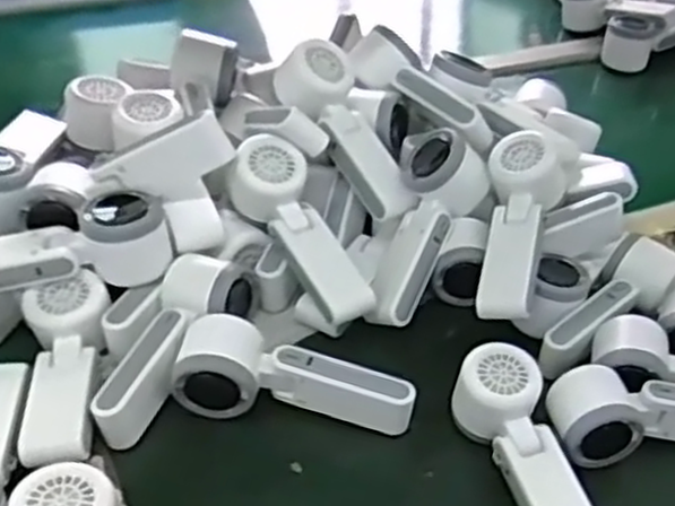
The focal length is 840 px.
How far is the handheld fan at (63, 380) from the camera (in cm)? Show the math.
Edge pixels: (81, 269), (75, 460)
Physical size ≈ 13.2 cm
Size in pixels = √((81 - 75)² + (460 - 269)²) = 191 px
Depth = focal length · physical size / size in pixels = 840 · 13.2 / 191 = 58.1 cm
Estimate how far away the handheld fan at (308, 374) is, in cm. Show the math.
Edge pixels: (177, 352), (406, 429)
Physical size ≈ 17.4 cm
Size in pixels = √((406 - 177)² + (429 - 352)²) = 242 px
Depth = focal length · physical size / size in pixels = 840 · 17.4 / 242 = 60.4 cm
